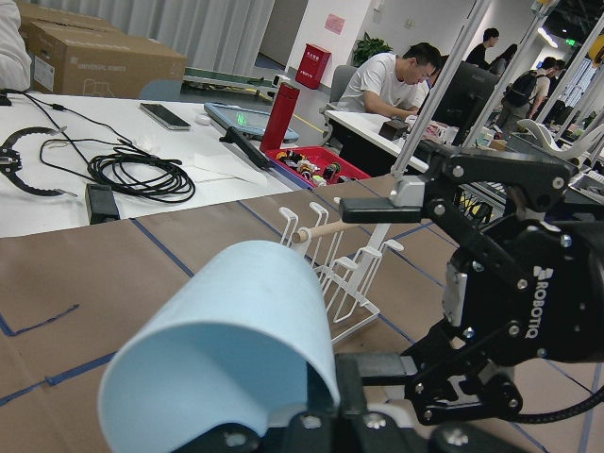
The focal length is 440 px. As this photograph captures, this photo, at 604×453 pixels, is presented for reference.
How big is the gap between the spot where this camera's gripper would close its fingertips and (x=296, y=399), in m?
0.04

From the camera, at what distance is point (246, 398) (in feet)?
0.62

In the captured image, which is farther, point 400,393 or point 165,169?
point 165,169

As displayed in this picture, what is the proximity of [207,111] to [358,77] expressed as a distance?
1.44 m

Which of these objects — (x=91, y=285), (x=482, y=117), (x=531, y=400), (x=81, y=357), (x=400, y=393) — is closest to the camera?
(x=400, y=393)

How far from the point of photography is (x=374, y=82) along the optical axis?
2.55 meters

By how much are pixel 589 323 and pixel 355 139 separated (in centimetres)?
213.8

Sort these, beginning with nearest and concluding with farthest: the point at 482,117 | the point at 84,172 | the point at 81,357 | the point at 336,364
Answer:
the point at 336,364 → the point at 81,357 → the point at 84,172 → the point at 482,117

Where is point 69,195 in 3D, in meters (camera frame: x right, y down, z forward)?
(-0.446, -0.062, 0.831)

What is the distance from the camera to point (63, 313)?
0.51 metres

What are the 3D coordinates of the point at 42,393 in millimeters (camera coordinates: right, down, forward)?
(-253, 160, 423)

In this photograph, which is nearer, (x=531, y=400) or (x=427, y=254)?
(x=531, y=400)

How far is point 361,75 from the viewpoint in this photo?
102.96 inches

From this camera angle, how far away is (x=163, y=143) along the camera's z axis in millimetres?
1180

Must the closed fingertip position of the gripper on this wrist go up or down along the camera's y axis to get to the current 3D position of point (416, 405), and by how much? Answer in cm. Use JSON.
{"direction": "down", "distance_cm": 3.7}

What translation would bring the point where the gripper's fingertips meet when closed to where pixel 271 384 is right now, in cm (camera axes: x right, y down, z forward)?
(-2.7, 1.3, 3.6)

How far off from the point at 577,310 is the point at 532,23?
169.5cm

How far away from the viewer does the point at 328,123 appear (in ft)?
7.68

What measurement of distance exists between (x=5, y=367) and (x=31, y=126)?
2.461 ft

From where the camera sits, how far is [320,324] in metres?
0.16

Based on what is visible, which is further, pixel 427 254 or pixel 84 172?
pixel 427 254

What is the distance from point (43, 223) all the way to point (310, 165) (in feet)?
2.55

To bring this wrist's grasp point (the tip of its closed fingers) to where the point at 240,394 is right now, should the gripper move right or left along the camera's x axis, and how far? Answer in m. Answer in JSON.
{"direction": "left", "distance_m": 0.040}

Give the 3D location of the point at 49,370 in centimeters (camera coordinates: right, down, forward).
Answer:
(-25.9, 14.5, 44.5)

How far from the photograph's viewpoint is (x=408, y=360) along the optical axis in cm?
24.2

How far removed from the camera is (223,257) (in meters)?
0.19

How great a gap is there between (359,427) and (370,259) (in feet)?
1.75
